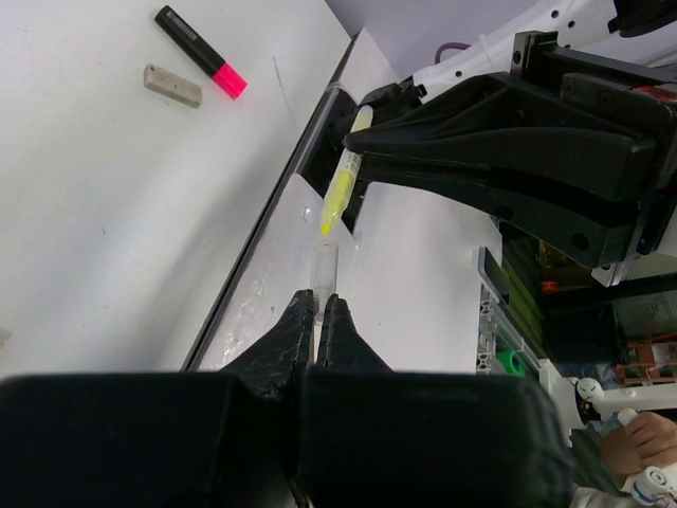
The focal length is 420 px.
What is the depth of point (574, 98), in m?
0.159
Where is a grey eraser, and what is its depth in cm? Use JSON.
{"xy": [163, 82], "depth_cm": 38.5}
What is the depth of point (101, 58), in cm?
35.2
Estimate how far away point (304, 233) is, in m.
0.488
